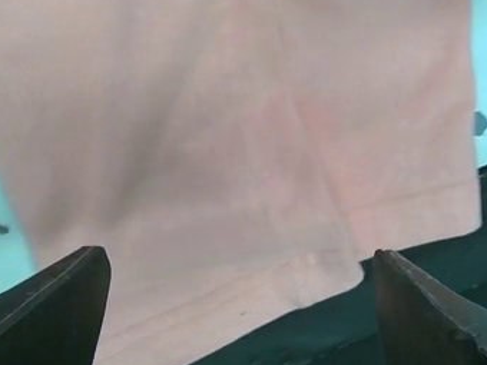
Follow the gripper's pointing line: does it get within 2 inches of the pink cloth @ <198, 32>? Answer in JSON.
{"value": true}

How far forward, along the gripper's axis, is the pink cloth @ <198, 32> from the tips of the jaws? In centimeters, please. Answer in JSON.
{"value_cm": 9.6}

